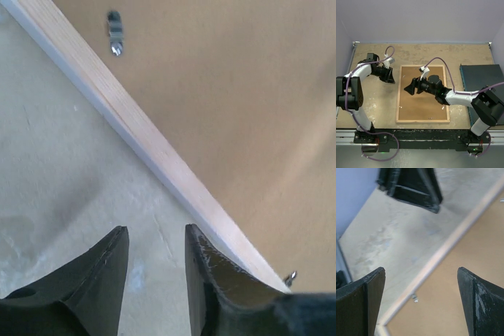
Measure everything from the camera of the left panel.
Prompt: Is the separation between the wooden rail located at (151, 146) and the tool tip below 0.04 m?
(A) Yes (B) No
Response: B

